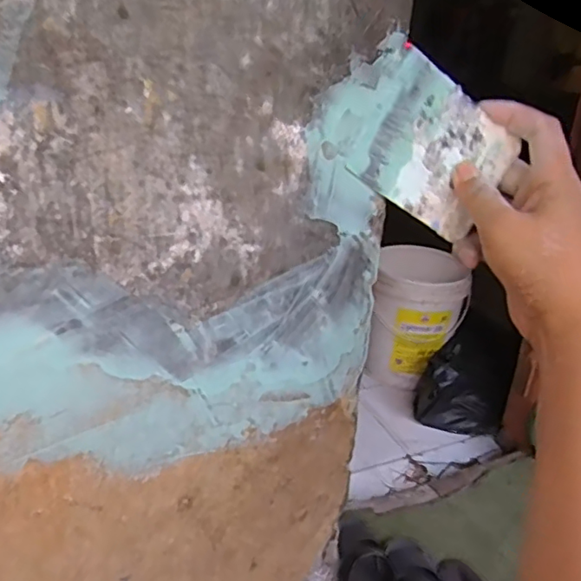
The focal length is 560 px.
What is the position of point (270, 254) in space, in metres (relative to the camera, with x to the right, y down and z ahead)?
(-0.012, -0.022, 0.343)

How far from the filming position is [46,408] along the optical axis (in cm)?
32.4

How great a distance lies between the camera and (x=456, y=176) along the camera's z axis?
0.37m

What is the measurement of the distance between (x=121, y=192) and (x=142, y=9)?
8.7cm

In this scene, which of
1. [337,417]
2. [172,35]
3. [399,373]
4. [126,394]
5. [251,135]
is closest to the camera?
[172,35]

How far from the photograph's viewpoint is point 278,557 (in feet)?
1.53

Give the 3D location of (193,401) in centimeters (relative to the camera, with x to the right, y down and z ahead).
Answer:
(-6.3, 7.2, 36.6)

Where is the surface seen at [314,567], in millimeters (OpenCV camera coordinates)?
(21, 243, 495)

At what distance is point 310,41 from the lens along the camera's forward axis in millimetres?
299

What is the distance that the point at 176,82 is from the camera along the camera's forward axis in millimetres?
279

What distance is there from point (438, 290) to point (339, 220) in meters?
1.28

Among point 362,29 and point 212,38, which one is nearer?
point 212,38

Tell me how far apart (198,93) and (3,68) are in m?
0.09

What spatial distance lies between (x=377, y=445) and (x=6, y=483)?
1343mm

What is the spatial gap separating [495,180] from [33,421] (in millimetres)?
324

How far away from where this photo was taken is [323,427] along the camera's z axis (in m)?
0.42

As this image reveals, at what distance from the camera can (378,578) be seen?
98.5 centimetres

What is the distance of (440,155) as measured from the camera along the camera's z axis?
362 millimetres

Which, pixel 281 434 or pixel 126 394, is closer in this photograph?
pixel 126 394

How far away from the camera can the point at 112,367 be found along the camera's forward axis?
1.082 ft

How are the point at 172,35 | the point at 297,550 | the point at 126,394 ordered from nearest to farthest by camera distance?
1. the point at 172,35
2. the point at 126,394
3. the point at 297,550

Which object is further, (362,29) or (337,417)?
(337,417)

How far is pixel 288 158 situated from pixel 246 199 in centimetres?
3.3
